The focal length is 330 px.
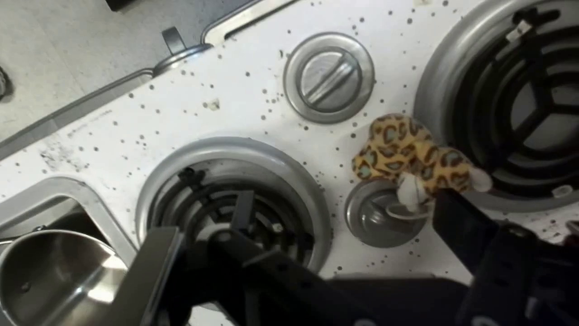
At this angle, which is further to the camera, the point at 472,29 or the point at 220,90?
the point at 220,90

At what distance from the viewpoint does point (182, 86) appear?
21.0cm

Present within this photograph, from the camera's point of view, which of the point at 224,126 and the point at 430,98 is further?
the point at 224,126

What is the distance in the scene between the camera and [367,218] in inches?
8.68

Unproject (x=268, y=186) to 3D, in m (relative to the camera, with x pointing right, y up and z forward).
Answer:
(-0.014, -0.015, 0.216)

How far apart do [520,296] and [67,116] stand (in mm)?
264

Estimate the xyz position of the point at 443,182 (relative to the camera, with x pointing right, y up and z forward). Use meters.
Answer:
(0.070, -0.009, 0.151)

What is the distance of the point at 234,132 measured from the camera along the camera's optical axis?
0.217 meters

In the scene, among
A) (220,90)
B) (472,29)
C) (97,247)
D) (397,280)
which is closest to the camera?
(397,280)

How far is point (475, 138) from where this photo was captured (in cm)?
19.1

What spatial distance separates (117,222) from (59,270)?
0.310 ft

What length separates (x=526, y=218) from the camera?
8.57 inches

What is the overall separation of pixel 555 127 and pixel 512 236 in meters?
0.117

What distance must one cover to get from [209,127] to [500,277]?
17.6 cm

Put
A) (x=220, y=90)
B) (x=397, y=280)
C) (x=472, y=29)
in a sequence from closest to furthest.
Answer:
(x=397, y=280) → (x=472, y=29) → (x=220, y=90)

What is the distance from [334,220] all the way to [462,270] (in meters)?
0.098

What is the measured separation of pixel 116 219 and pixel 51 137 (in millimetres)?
70

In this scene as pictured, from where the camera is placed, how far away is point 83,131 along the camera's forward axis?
22.3 centimetres

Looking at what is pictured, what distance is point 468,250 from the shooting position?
130mm

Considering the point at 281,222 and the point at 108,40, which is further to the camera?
the point at 108,40

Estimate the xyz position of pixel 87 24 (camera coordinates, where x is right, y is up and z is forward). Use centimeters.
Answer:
(-46.1, 31.8, 76.1)

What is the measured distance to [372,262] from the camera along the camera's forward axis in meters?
0.241

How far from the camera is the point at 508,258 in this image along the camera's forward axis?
96 millimetres
